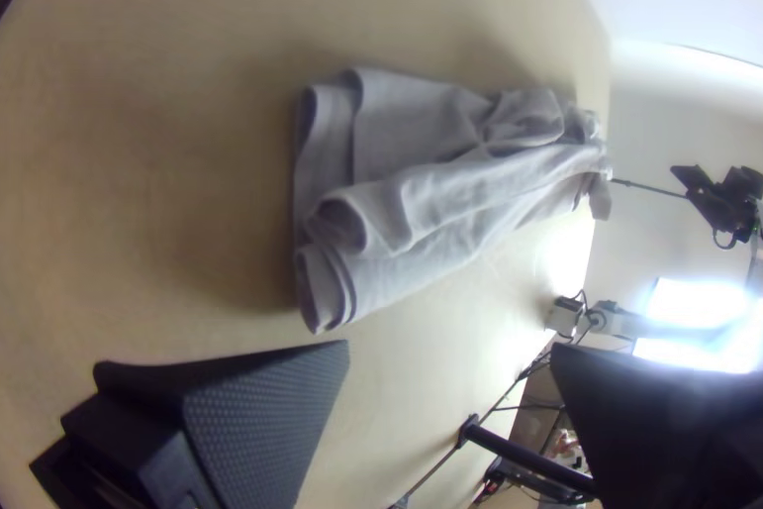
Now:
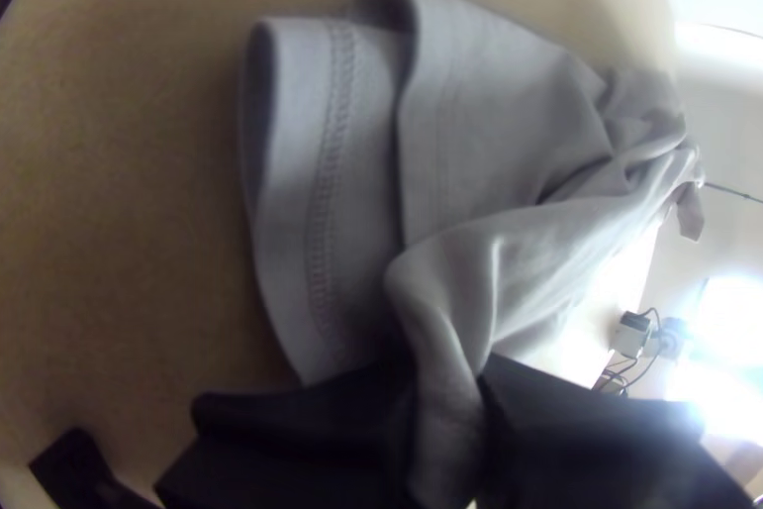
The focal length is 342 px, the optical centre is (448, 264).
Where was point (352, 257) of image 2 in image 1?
[328, 186]
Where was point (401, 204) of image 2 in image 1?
[350, 166]
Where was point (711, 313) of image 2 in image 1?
[662, 310]
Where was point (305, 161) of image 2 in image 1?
[313, 145]
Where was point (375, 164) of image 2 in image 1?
[339, 149]
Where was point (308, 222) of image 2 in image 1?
[313, 168]
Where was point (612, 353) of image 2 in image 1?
[550, 333]
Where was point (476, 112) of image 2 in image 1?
[386, 127]
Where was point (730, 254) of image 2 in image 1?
[678, 254]
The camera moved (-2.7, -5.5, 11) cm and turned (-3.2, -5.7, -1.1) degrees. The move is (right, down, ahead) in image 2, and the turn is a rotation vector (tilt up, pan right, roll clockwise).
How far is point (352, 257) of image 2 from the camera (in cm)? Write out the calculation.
In image 1: (328, 186)
Lens distortion: small
Corrected for the turn = (328, 186) rotated by (3.2, 5.7, 1.1) degrees = (365, 166)
Parallax in y = 166 - 257 = -91 px
Pixels from centre = 166 - 264 = -98 px
Depth = (focal length × move down - pixels from centre × move ahead) / parallax = (342 × (-5.5) - (-98) × 11) / (-91) = (-1881 - (-1078)) / (-91) = -803 / (-91) = 8.8 cm
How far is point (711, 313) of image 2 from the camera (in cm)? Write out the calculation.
In image 1: (662, 310)
Lens distortion: too large to triangulate
Estimated depth ≈ 124.2 cm
